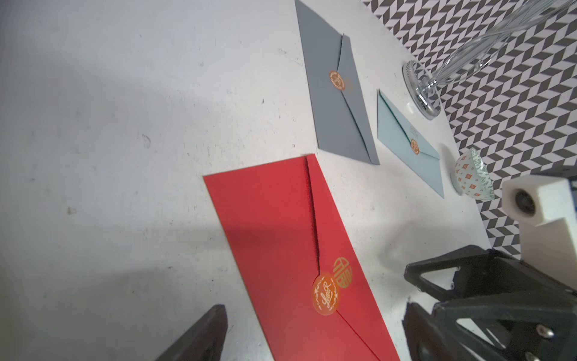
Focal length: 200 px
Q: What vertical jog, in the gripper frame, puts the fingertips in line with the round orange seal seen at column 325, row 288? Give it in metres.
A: 0.062 m down
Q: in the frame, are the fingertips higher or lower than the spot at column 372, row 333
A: higher
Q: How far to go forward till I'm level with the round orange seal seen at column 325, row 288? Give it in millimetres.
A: 61 mm
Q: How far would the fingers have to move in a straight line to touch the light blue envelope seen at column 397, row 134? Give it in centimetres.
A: 35.4 cm
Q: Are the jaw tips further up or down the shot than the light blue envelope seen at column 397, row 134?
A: down
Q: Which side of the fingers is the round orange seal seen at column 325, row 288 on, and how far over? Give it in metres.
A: 0.017 m to the right
